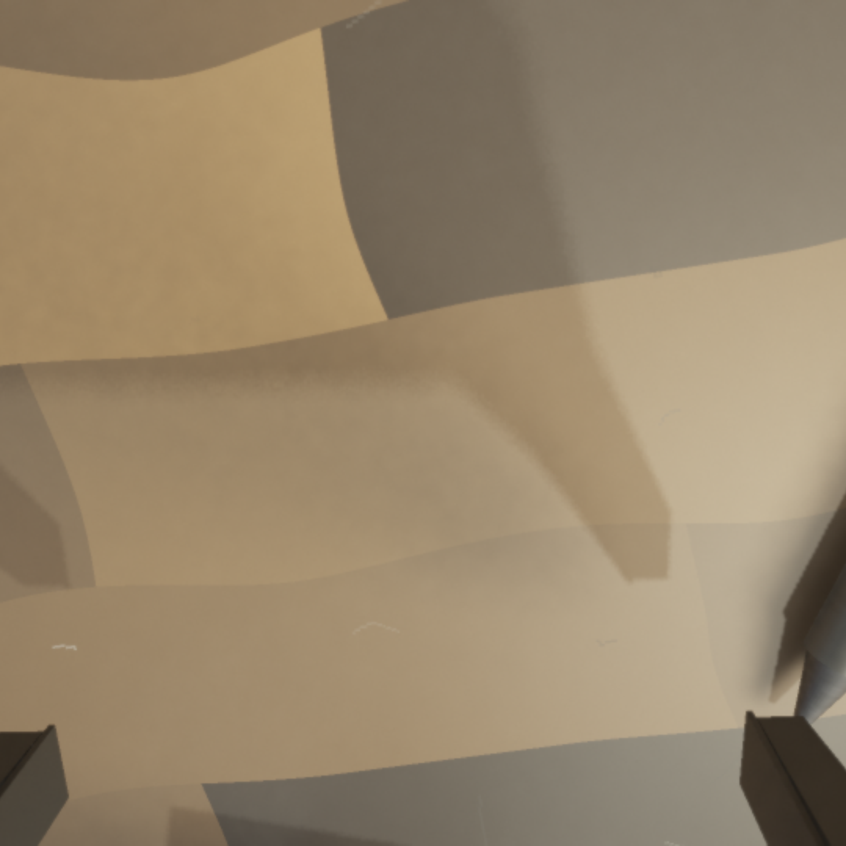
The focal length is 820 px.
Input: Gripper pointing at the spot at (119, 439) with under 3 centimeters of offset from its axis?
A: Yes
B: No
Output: B
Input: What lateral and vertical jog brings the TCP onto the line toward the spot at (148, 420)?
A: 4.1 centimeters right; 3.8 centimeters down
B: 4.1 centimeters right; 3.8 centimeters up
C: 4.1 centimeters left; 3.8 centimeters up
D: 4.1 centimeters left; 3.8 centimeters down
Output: C
